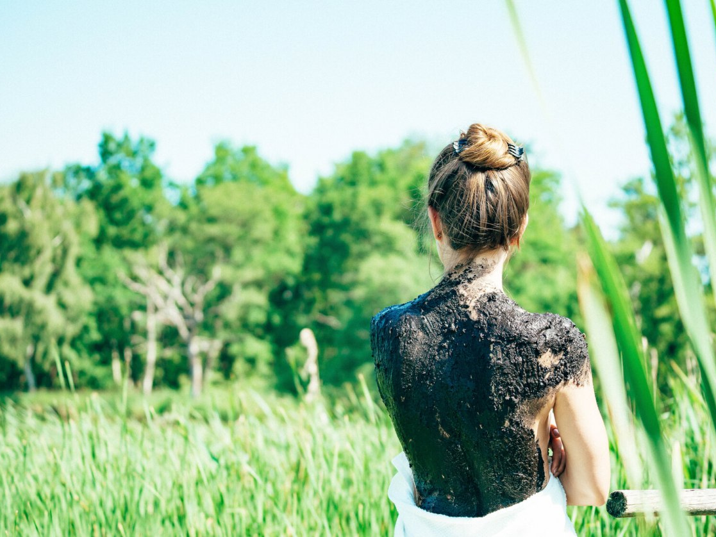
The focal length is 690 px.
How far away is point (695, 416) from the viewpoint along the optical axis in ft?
10.5

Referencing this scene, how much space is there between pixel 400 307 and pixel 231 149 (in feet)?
121

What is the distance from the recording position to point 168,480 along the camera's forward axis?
337 cm

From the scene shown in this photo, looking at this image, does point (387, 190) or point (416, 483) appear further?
point (387, 190)

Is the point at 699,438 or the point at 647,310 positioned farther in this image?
the point at 647,310

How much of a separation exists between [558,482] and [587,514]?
1.10 meters

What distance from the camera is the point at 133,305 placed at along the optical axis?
32418 millimetres

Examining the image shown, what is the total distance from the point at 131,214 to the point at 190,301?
5.35m

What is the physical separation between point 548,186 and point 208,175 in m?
17.6

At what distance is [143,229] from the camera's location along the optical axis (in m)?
33.7

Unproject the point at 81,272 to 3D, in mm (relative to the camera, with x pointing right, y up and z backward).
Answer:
(-12525, -189, -31622)

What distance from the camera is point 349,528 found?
3008 millimetres

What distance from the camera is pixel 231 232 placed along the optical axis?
3172 centimetres

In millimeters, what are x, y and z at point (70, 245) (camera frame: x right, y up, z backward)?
(-12268, 999, -29751)

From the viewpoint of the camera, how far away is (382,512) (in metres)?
2.97

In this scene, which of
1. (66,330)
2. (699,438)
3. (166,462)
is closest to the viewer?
(699,438)

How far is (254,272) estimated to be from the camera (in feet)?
103

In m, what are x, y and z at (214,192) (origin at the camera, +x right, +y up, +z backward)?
(-6.65, 3.53, -32.10)

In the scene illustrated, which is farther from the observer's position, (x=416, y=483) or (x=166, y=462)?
(x=166, y=462)

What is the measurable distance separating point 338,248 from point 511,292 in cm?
860

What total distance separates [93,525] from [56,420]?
120 centimetres

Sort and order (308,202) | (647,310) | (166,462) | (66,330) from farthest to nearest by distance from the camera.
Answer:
(308,202)
(66,330)
(647,310)
(166,462)

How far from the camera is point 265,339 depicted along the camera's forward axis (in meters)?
32.8
